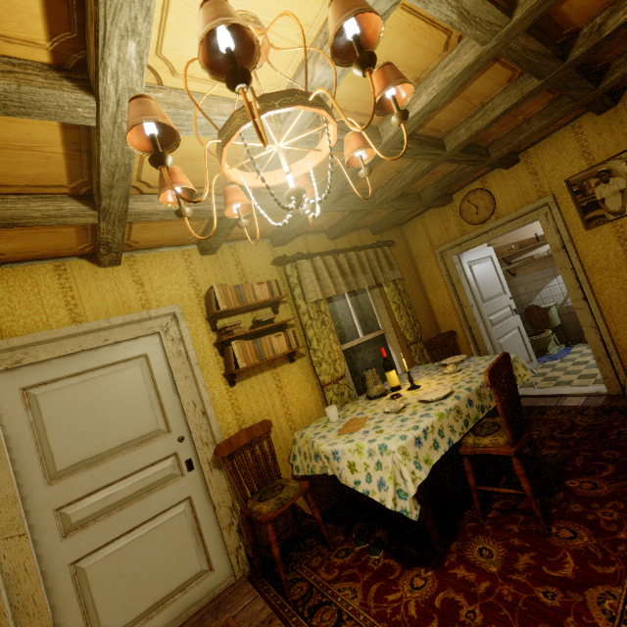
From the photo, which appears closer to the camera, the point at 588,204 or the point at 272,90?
the point at 272,90

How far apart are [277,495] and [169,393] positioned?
1.23m

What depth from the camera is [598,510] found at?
2051mm

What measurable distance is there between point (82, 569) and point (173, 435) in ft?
3.17

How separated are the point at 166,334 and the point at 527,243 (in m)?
6.52

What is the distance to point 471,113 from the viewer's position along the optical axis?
243 cm

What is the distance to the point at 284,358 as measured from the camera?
3316mm

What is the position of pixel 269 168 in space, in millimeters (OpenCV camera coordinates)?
(-281, -930, 2018)

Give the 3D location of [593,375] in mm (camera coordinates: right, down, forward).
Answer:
(3673, 817, 4117)

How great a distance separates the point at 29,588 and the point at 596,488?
12.6 feet

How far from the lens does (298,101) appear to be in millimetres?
1011

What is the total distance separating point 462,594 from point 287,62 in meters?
2.97

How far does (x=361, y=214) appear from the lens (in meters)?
3.56

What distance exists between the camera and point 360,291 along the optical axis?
425 cm

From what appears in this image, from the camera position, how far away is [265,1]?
1.16 metres

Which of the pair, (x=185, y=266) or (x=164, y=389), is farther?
(x=185, y=266)

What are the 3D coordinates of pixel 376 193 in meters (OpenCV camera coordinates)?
(0.67, -1.28, 3.33)

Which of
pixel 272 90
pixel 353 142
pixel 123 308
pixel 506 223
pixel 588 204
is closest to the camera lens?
pixel 353 142

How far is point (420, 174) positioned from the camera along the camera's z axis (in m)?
2.97

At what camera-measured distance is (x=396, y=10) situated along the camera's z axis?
137cm

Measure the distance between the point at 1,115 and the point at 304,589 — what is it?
309cm

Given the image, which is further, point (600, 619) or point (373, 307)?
point (373, 307)

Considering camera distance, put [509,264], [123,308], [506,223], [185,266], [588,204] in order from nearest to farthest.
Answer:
[123,308] < [185,266] < [588,204] < [506,223] < [509,264]
